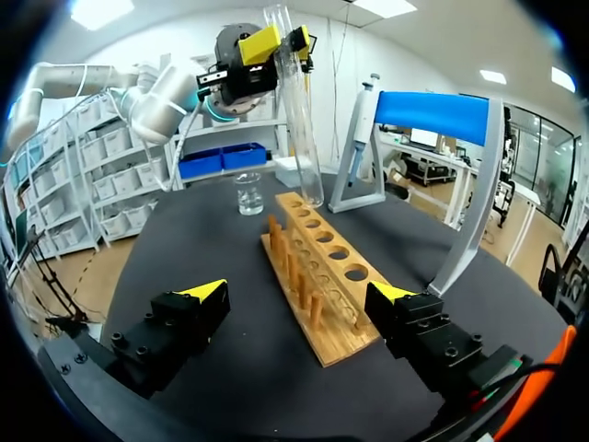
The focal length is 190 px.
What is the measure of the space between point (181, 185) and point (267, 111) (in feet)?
3.532

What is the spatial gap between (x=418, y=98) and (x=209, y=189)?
25.05 inches

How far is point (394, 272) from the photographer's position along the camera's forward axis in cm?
26.0

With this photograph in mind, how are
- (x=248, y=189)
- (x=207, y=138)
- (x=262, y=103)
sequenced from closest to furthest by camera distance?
(x=248, y=189)
(x=262, y=103)
(x=207, y=138)

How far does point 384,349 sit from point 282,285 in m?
0.151

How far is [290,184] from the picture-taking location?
1.910ft

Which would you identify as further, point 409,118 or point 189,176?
point 189,176

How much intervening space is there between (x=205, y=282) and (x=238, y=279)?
0.173 ft

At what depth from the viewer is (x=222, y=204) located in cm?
49.8

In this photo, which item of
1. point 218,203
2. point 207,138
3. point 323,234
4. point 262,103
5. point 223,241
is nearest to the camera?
point 323,234

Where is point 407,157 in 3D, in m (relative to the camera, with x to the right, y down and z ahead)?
(1.865, -0.994, 2.850)

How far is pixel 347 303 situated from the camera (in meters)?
0.206

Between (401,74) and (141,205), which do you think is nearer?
(141,205)

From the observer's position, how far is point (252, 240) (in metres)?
0.350

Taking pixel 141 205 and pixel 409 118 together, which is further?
pixel 141 205

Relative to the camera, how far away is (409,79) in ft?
8.345

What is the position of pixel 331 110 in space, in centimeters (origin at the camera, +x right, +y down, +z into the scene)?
(45.7, -142.2, 236.1)

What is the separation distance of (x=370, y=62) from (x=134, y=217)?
3822 millimetres

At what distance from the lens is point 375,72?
2.294 metres

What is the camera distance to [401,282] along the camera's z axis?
0.786 ft

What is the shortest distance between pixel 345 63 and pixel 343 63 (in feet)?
0.131

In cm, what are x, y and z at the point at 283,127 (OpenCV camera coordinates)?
(-17.3, -105.3, 217.1)

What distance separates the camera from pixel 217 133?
6.546 ft
